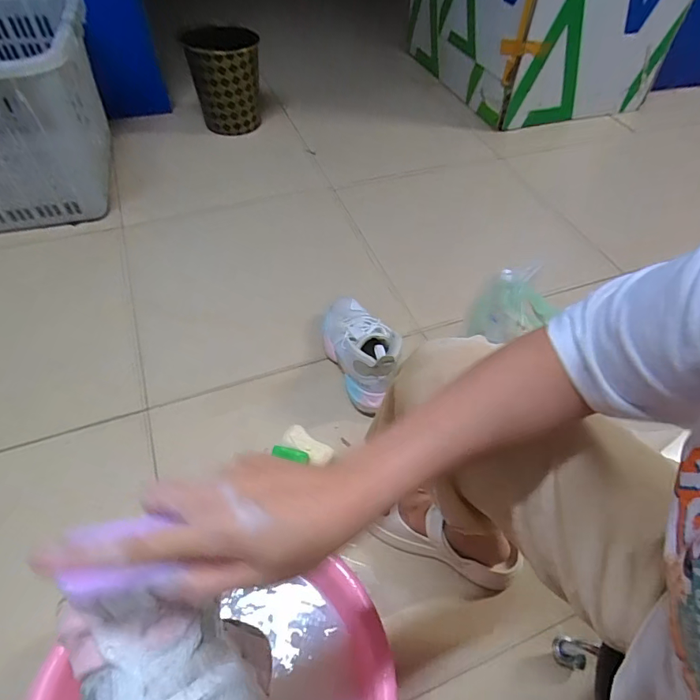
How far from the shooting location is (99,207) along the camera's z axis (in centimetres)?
128.4

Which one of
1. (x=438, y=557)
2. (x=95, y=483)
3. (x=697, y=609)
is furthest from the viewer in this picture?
(x=95, y=483)

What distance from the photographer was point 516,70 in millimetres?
1494

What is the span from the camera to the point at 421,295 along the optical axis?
6.952ft

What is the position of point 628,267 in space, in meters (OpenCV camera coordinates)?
(1.519, -0.451, 2.440)

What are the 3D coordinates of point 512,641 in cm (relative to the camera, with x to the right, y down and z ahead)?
(24.6, 44.0, 67.7)

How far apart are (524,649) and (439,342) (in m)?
0.55

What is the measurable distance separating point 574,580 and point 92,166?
138.8 cm

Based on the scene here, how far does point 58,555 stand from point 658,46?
228.5 cm

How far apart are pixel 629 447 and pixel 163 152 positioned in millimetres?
1726

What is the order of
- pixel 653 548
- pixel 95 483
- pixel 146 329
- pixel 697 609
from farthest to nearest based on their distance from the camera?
pixel 146 329 > pixel 95 483 > pixel 653 548 > pixel 697 609

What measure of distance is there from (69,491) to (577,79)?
79.31 inches

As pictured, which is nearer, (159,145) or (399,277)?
(159,145)

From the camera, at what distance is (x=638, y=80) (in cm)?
168.8

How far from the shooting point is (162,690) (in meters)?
0.25

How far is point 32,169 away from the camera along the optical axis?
1.18m

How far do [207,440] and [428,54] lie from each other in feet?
7.08

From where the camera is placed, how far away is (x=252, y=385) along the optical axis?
0.95 m

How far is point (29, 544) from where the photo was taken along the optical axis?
2.476 feet

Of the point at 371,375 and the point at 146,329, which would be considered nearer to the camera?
the point at 371,375

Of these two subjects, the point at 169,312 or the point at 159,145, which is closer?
the point at 169,312

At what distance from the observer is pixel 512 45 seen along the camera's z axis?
150.3 cm

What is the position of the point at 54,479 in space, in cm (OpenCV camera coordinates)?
(-51.5, 22.6, 80.9)
